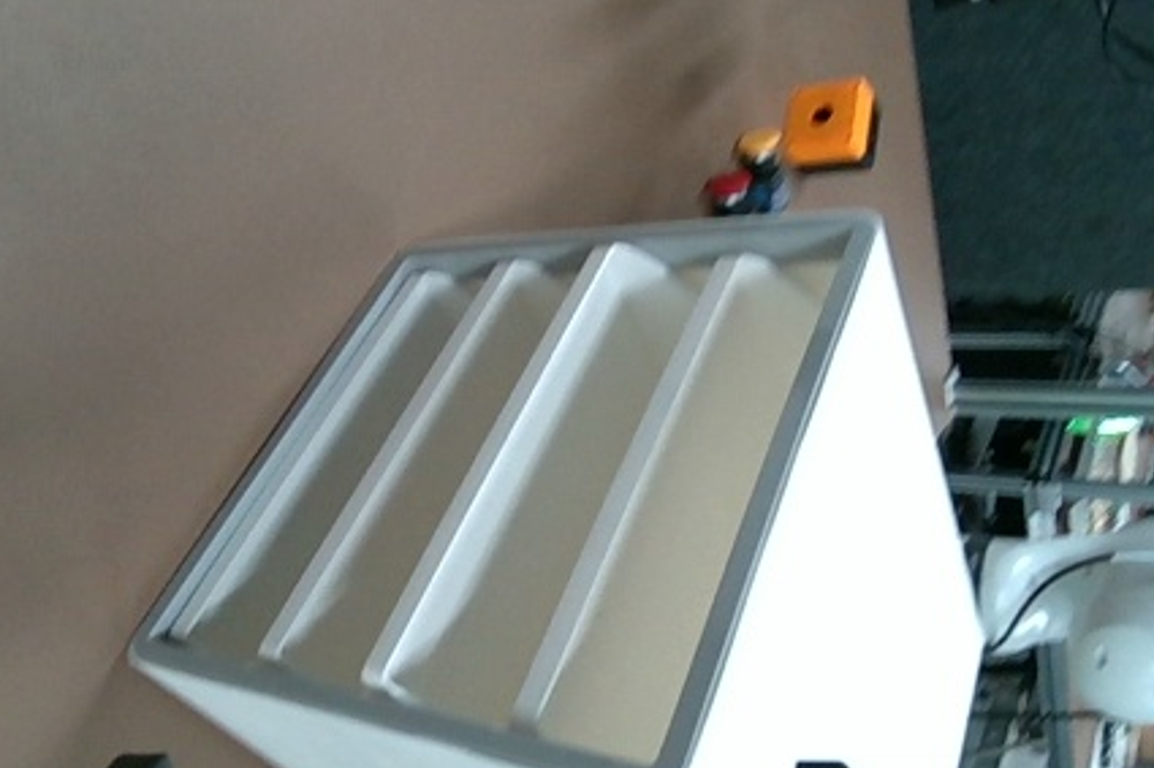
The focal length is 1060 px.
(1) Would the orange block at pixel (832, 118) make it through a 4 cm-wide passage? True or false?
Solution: false
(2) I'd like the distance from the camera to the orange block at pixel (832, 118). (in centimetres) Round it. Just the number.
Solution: 108
